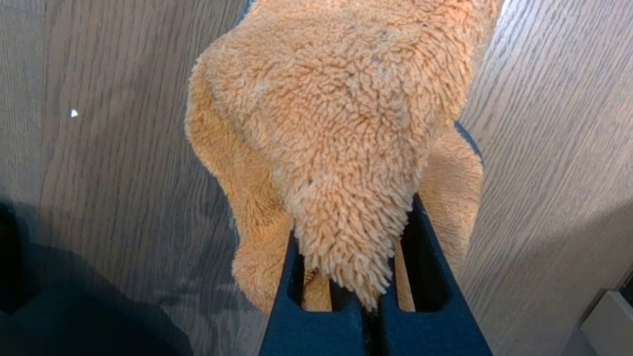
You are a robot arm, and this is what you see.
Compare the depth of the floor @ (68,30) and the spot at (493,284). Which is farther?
My answer is the spot at (493,284).

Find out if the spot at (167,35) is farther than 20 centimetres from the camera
Yes

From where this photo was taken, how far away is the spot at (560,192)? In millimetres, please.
433 millimetres or so.

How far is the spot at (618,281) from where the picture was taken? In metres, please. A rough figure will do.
About 0.47 metres.

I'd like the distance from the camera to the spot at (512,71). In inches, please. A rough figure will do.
Estimated at 15 inches.

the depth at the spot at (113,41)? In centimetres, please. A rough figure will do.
It's about 40 centimetres away.

